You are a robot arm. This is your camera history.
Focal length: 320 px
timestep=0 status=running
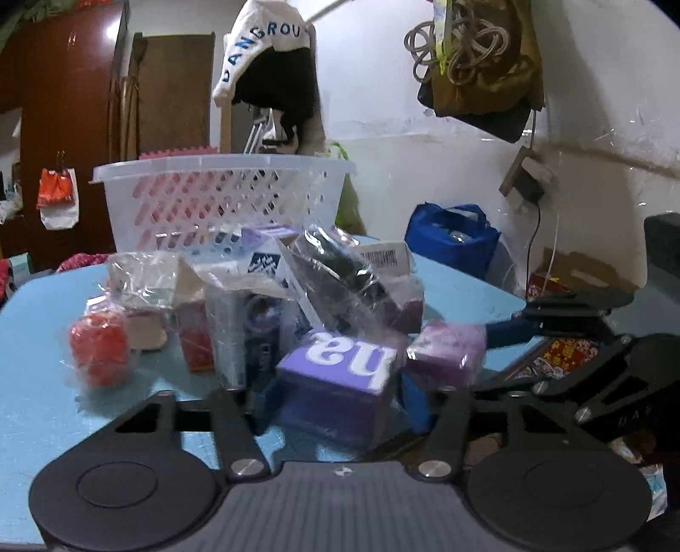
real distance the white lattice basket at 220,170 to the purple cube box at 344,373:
22.3 cm
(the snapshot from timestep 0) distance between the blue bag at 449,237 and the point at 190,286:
69.1 cm
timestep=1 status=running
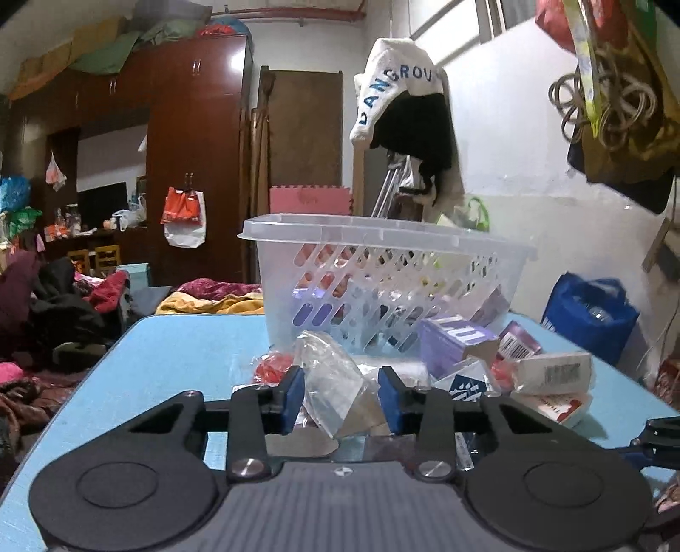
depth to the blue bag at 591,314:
55.5 cm
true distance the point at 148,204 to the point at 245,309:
170.3 cm
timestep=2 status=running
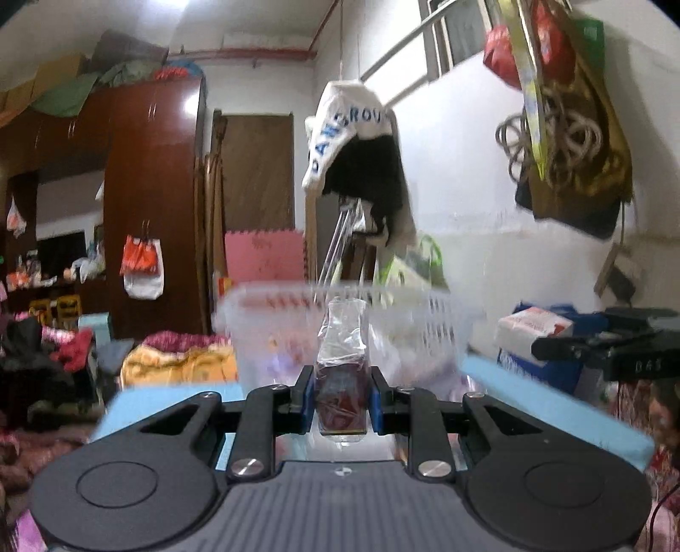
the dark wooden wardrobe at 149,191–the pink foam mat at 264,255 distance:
117.5 cm
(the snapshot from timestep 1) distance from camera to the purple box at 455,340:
20.8 cm
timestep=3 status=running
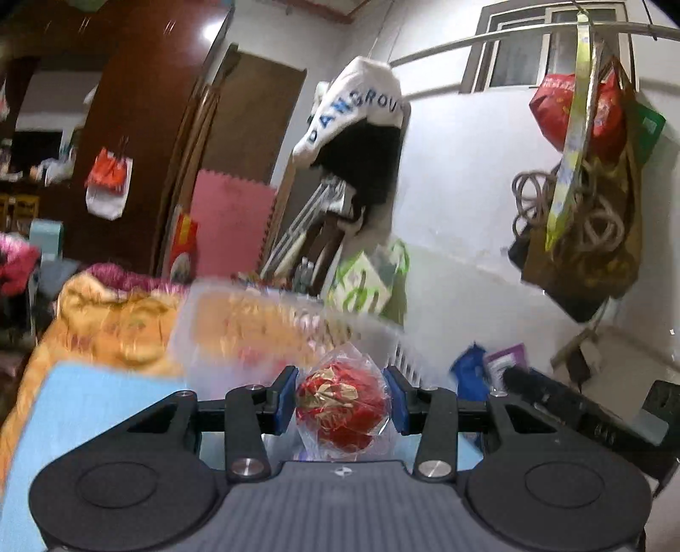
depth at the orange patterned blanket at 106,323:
78.8 cm
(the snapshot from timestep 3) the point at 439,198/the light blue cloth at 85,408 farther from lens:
the point at 439,198
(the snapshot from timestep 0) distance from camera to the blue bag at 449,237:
73.8 cm
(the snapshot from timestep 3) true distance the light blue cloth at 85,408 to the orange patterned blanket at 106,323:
72.3 cm
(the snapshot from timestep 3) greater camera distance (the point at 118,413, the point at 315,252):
the point at 315,252
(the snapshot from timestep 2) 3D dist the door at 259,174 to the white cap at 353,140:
169.7 cm
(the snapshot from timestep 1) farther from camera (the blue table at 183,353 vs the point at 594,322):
the point at 594,322
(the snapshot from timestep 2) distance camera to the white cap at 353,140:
130.0 cm
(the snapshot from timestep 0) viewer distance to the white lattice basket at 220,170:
25.4 cm
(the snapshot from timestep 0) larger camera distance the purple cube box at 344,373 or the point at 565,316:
the point at 565,316
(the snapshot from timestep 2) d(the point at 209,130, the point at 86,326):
202.1 cm
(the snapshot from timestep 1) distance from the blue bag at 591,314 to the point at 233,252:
228.4 cm
